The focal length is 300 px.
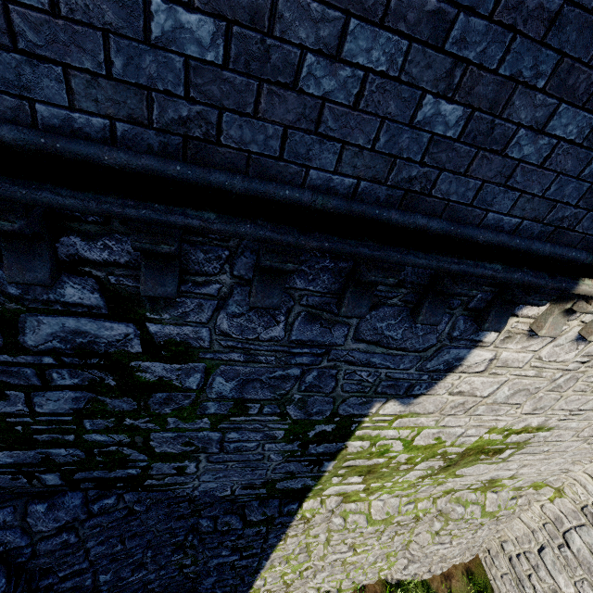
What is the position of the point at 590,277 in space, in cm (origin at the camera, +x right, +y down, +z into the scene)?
(318, -21, 320)

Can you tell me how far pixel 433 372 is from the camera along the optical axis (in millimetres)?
4625

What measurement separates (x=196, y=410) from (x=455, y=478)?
7795 mm

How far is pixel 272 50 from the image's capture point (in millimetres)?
1538

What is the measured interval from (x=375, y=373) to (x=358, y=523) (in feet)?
21.6

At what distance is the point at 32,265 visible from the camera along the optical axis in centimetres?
242

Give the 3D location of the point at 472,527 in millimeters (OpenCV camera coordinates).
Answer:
(5917, 7791, 9992)

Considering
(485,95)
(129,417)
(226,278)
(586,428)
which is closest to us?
(485,95)

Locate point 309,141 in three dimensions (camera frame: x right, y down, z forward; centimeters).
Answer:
(8, -96, 183)

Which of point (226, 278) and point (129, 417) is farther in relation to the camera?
point (129, 417)

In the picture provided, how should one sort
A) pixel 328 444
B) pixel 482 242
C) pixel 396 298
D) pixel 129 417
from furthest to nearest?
pixel 328 444 > pixel 129 417 > pixel 396 298 > pixel 482 242

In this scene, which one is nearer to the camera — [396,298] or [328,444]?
[396,298]

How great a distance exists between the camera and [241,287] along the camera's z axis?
3.07 m

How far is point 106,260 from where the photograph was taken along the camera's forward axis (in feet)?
8.75

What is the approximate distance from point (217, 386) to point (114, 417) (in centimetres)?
154

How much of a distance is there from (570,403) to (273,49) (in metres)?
8.20

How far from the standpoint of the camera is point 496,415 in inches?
236

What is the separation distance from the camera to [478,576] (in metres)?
11.9

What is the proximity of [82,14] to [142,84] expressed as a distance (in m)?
0.32

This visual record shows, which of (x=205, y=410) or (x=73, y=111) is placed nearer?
(x=73, y=111)

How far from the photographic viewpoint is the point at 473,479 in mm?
8531

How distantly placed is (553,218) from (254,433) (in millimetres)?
4827

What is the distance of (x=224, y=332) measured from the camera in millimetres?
3434
